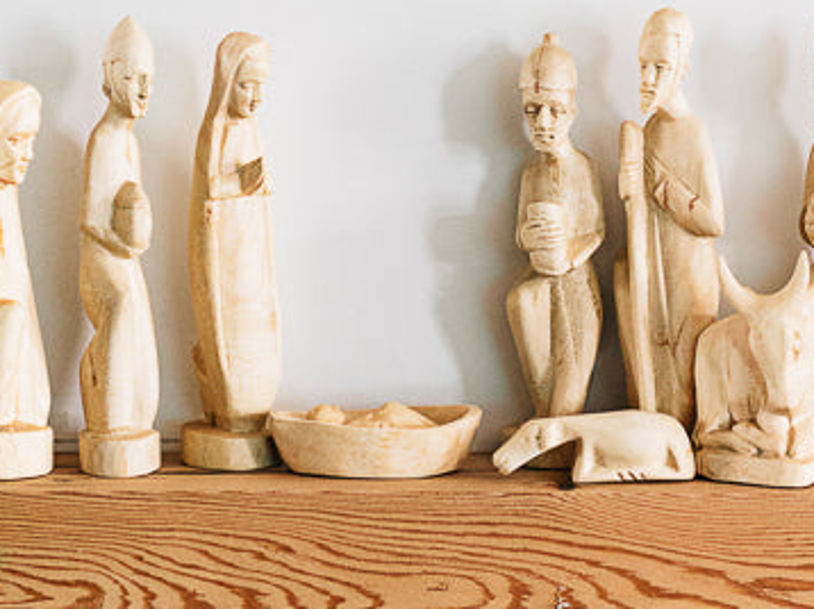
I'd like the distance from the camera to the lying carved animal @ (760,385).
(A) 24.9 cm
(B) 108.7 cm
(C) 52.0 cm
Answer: B
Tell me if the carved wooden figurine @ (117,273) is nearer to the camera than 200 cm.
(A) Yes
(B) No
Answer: A
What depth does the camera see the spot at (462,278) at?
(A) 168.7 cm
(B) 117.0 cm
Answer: B
